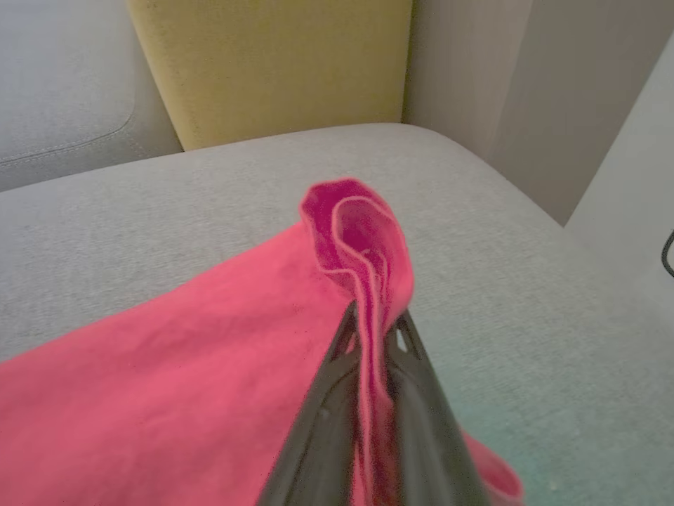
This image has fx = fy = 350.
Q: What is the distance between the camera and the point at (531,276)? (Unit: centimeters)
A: 20.6 centimeters
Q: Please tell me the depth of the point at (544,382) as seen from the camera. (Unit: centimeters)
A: 15.8 centimeters
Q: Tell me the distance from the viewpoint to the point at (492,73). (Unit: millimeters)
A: 368 millimeters
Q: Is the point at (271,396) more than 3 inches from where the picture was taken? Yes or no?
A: yes
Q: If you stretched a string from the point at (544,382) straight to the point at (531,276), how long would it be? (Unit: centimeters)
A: 7.2 centimeters
